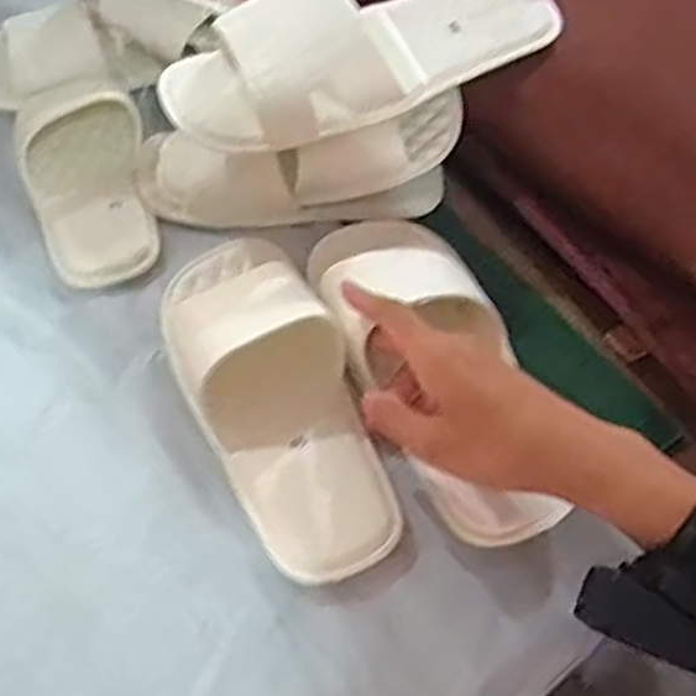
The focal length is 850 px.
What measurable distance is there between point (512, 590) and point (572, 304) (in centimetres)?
21.5

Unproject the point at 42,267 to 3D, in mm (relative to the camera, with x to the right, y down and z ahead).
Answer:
(-222, -58, 609)

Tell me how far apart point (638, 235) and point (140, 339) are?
13.15 inches

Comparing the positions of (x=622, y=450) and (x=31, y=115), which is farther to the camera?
(x=31, y=115)

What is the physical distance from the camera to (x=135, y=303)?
1.935ft

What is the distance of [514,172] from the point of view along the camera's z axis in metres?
0.607

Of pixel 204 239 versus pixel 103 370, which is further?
pixel 204 239

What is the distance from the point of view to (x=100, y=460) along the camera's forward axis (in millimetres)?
525

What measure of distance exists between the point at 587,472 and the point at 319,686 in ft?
0.591

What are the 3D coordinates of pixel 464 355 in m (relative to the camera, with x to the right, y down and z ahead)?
(0.062, 0.004, 0.454)

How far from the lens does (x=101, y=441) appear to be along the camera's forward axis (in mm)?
533

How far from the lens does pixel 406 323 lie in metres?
0.474

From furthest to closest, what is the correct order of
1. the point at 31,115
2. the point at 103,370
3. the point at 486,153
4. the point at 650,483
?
the point at 31,115 > the point at 486,153 > the point at 103,370 > the point at 650,483

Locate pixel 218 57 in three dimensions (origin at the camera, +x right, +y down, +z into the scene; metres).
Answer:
(-0.089, -0.200, 0.580)

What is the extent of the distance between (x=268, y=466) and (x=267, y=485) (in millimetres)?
12

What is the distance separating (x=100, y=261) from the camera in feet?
1.998

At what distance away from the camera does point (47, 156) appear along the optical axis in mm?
660

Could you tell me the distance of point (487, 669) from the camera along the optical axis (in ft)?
1.528

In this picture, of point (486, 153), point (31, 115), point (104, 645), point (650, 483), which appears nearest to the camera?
point (650, 483)

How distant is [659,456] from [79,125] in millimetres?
501

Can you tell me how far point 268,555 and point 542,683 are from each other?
0.164 m

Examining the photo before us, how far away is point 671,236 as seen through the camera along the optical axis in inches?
21.55

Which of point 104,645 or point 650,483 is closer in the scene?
point 650,483
